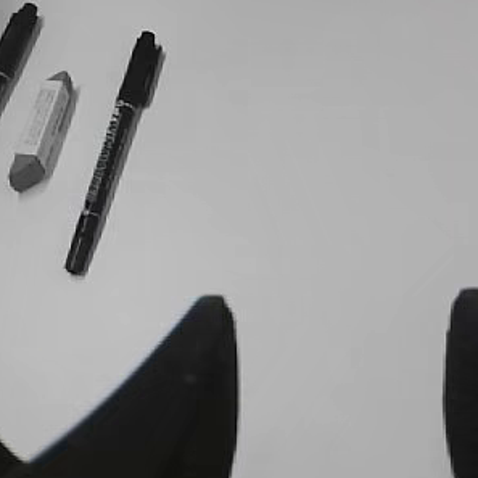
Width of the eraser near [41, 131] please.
roughly 2.0 cm
